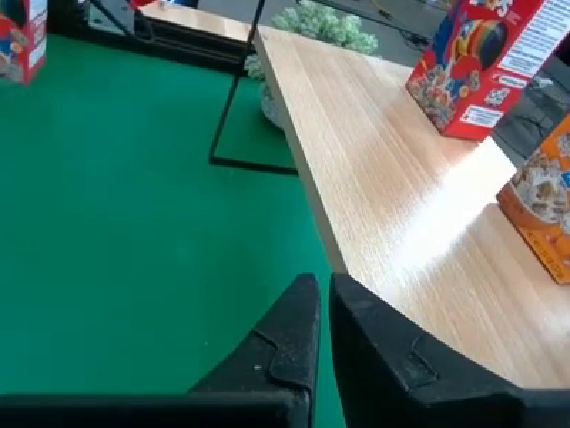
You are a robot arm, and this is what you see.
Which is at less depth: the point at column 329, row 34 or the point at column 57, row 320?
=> point at column 57, row 320
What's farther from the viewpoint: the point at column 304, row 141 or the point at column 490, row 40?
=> point at column 490, row 40
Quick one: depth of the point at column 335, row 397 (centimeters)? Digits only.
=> 33.3
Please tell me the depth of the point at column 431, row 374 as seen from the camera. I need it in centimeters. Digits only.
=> 6.3
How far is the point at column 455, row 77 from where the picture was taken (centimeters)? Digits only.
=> 34.6
